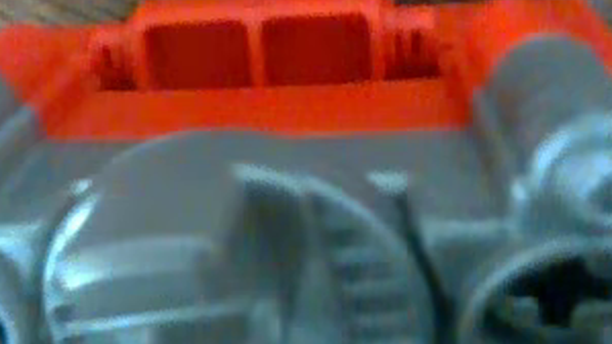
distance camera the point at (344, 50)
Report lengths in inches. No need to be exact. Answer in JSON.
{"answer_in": 3}
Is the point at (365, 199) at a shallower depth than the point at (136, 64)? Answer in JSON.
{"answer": true}
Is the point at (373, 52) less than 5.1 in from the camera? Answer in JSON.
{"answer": true}
